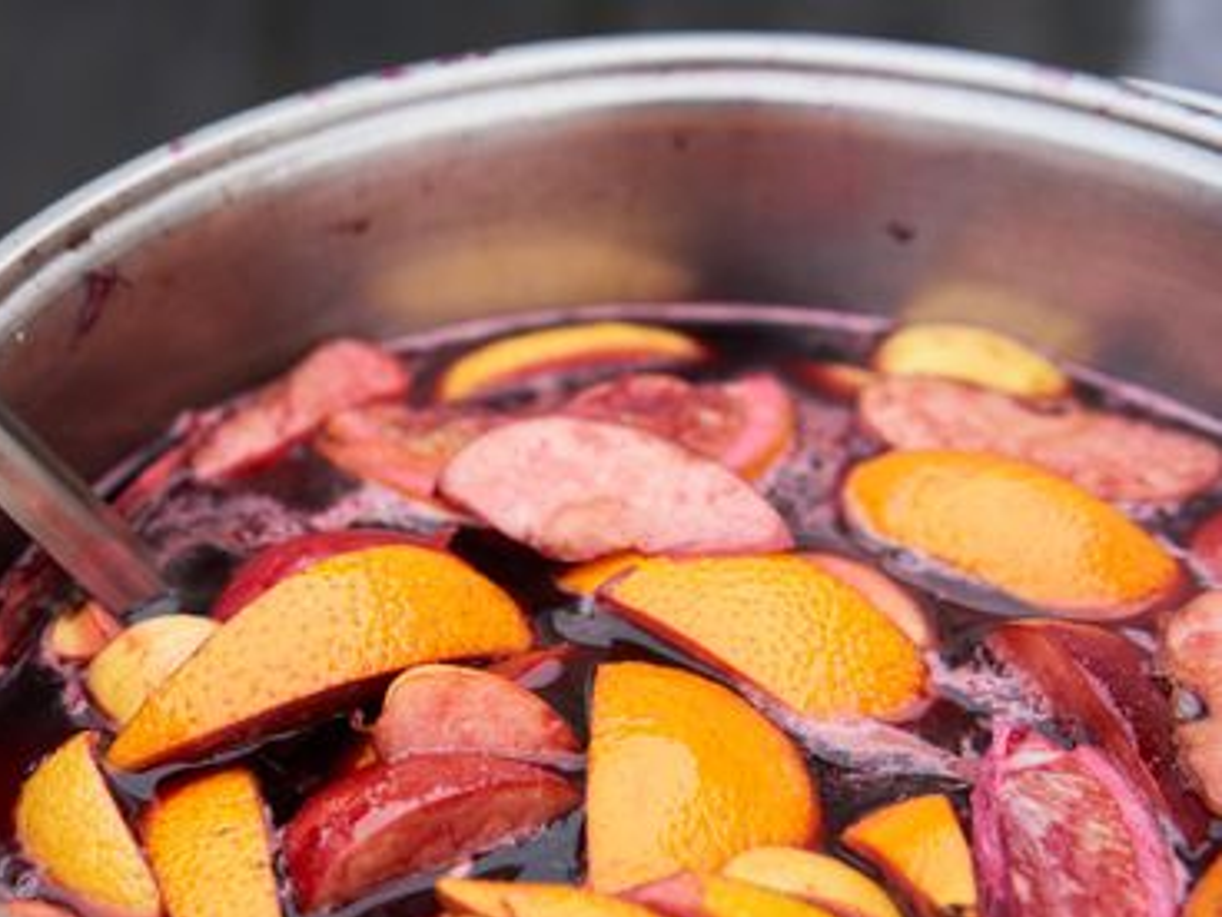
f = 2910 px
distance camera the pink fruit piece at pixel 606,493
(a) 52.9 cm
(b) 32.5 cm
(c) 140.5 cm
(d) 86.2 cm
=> (a)
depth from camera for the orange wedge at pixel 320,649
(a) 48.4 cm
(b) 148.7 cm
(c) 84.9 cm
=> (a)
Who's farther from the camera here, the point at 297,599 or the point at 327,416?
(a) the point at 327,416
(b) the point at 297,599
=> (a)
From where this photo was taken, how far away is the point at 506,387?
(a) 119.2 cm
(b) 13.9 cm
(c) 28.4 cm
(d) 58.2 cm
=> (d)
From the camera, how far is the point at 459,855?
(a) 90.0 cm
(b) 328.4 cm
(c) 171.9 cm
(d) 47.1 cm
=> (d)
